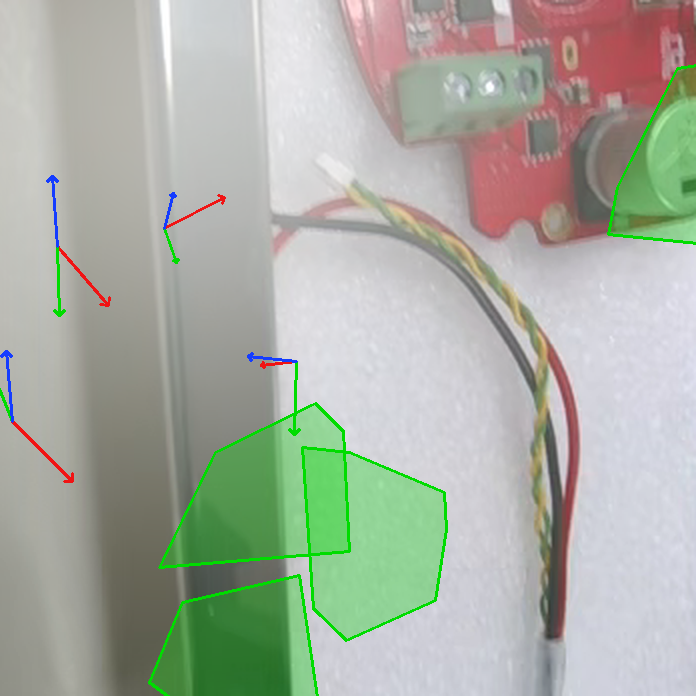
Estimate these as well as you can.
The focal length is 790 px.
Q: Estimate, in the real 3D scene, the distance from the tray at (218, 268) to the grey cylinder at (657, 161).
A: 0.067 m.
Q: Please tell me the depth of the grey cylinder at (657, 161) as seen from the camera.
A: 0.111 m.
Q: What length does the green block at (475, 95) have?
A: 0.020 m.
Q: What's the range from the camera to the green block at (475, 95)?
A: 0.107 m.
